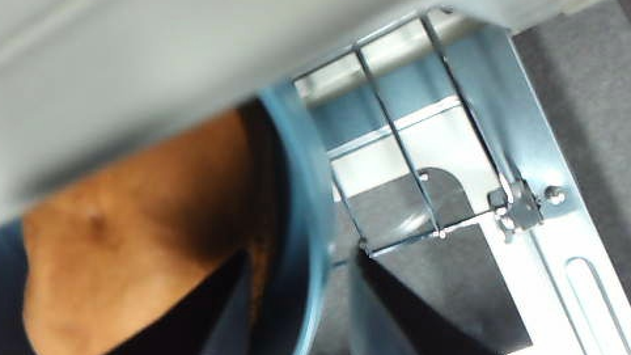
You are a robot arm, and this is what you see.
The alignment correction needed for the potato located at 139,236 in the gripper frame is 0.036 metres left and 0.009 metres up.
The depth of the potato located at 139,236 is 0.128 metres.
